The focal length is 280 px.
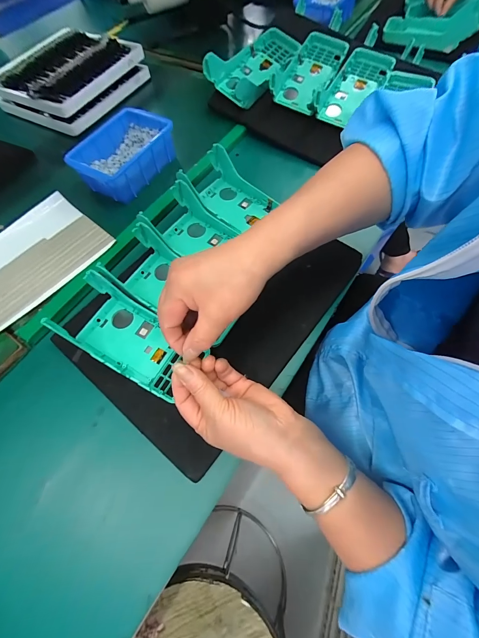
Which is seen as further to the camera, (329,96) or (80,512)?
(329,96)

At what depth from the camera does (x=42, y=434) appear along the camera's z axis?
36.1 centimetres

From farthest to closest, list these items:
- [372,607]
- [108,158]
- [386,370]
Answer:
[108,158] → [372,607] → [386,370]

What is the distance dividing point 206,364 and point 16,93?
0.620 meters

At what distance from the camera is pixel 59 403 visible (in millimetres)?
371

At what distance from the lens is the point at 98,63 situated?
516 mm

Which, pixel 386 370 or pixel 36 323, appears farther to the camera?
pixel 36 323

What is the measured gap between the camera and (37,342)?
351mm

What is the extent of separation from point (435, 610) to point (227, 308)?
254 mm

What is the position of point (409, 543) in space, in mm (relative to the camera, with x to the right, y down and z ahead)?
(131, 173, 216)

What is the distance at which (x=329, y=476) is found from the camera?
230 millimetres

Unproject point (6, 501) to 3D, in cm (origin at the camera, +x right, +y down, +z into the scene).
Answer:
(-27.4, 21.5, 33.1)

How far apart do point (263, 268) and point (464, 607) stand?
267 millimetres

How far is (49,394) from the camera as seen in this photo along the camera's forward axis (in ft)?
1.203

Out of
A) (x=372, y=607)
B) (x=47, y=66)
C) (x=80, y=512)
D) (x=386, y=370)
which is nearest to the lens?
(x=386, y=370)

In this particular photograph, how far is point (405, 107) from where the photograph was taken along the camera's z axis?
0.236 meters

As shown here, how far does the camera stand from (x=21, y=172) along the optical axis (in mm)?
498

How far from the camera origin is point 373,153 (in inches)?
9.43

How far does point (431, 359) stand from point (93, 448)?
0.406 m

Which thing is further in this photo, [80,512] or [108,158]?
[108,158]

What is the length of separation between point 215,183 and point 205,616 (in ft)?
2.213

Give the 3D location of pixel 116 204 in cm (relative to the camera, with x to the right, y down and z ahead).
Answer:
(-18.6, -17.3, 42.3)

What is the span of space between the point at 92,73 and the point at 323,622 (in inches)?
52.64
